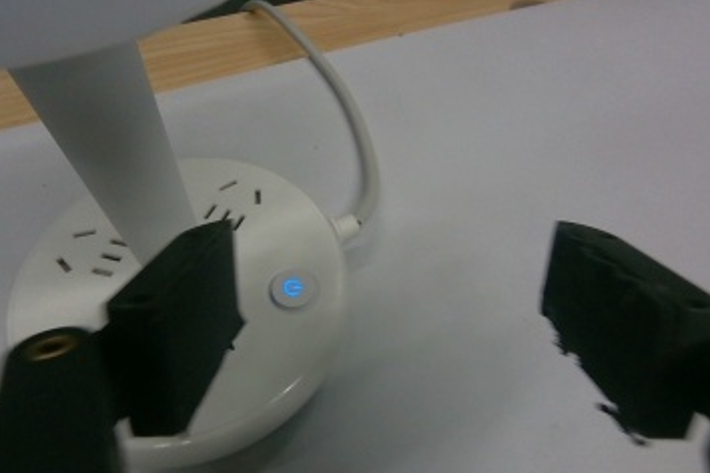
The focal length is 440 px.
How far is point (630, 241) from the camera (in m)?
0.218
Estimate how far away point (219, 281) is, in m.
0.088
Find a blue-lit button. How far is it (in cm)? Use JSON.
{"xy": [293, 283], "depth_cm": 15.8}
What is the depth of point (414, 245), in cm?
20.6
